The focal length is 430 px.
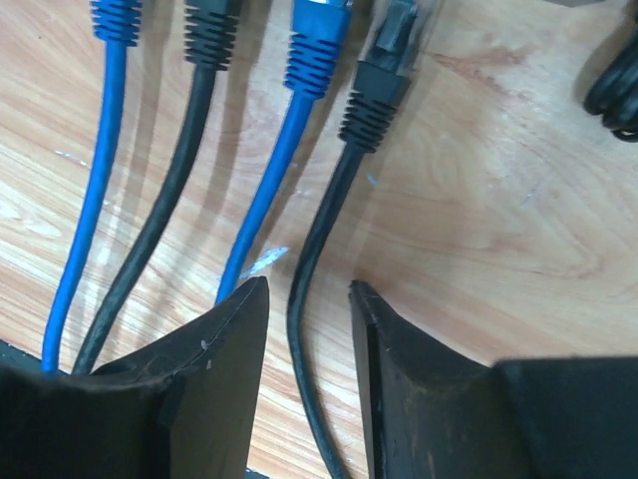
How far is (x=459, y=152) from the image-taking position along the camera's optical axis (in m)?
0.122

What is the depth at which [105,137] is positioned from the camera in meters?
0.132

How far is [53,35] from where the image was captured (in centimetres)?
13.9

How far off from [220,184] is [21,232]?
99mm

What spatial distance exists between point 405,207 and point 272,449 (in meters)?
0.135

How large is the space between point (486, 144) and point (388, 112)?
31mm

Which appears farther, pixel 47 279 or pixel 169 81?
pixel 47 279

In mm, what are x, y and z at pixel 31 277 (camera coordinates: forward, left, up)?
(192, 128, -17)

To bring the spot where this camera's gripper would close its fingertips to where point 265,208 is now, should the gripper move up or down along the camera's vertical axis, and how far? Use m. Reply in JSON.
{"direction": "up", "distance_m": 0.027}

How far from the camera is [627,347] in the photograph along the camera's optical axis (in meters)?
0.134

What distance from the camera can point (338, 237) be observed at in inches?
5.66

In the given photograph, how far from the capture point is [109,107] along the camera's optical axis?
0.128 m

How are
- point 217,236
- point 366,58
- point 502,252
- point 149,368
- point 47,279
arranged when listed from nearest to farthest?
point 149,368 → point 366,58 → point 502,252 → point 217,236 → point 47,279

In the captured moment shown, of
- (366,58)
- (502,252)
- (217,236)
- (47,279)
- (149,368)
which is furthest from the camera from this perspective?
(47,279)

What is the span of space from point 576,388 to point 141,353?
2.99 inches

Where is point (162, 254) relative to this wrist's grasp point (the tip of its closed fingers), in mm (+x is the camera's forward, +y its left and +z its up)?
(17, 58, 11)

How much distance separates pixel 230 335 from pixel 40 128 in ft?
0.394

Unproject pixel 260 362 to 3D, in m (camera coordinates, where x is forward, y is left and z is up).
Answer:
(0.132, 0.018, -0.038)

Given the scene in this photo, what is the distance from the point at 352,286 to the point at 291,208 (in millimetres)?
33

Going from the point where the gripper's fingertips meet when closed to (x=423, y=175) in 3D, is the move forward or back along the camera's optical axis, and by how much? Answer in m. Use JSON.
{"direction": "back", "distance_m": 0.022}

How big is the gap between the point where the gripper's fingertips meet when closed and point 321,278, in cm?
0.6

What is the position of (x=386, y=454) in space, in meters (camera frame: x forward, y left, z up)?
(0.081, -0.013, -0.041)

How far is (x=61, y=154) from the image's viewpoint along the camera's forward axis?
0.159 meters

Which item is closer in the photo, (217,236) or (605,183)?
(605,183)

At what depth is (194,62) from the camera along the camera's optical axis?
11.4cm

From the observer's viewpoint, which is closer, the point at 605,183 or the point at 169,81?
the point at 605,183

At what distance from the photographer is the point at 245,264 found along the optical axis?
159mm
